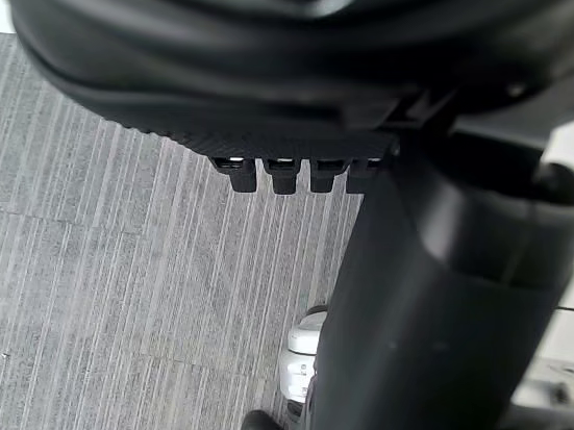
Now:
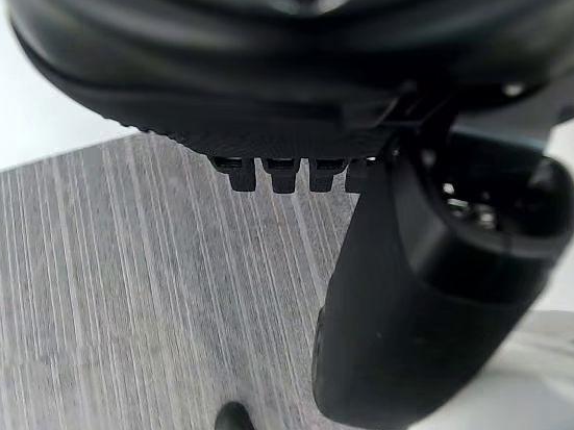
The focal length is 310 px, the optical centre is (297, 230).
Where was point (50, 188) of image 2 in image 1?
hidden
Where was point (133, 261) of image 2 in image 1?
[167, 172]
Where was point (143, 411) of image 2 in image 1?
[125, 301]
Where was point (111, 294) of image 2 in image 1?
[138, 191]
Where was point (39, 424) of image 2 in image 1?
[36, 273]
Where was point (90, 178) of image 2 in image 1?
hidden
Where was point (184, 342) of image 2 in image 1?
[182, 260]
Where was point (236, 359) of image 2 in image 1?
[220, 294]
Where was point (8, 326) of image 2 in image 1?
[43, 181]
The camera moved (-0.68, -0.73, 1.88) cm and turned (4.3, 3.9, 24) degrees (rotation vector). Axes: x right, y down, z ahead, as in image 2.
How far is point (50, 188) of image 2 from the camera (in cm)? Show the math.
Same point in image 1: hidden, so can't triangulate
Depth by eye ≈ 65.1 cm
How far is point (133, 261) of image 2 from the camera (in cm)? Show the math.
Same point in image 1: (167, 172)
Lens distortion: small
With the camera's turn undone = (167, 172) rotated by (-4.3, -3.9, -24) degrees = (135, 257)
Disparity in y = 257 - 261 = -4 px, too small to triangulate
Depth by eye ≈ 61.4 cm
